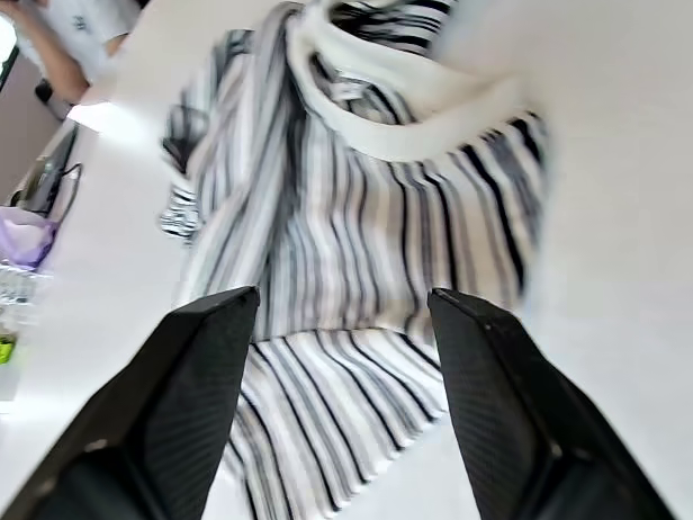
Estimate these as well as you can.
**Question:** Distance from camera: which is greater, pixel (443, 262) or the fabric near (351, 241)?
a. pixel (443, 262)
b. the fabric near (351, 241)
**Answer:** b

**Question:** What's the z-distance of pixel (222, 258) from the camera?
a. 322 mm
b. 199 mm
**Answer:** b

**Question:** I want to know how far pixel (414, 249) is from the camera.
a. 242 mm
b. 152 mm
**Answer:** b

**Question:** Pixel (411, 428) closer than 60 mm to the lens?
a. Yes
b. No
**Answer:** b

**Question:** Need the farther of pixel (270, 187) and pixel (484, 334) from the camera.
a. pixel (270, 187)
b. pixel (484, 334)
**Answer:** a

